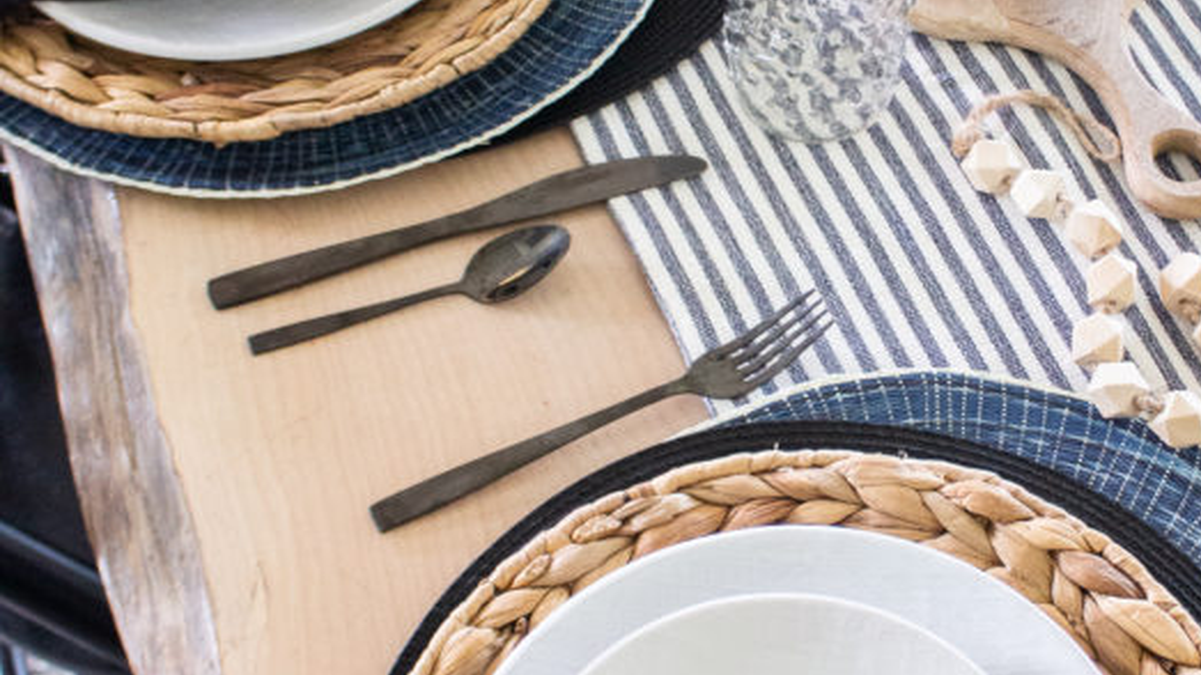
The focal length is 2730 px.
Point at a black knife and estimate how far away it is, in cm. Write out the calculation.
Location: (465, 219)
Opposite edges: (207, 297), (703, 161)
Size in pixels = √((703 - 207)² + (297 - 161)²) = 514 px
True size ≈ 22.3 cm
Distance = focal length × true size / size in pixels = 2730 × 22.3 / 514 = 118.4 cm
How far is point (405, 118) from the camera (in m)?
1.20
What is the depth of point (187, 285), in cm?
115.8
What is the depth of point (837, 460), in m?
1.04
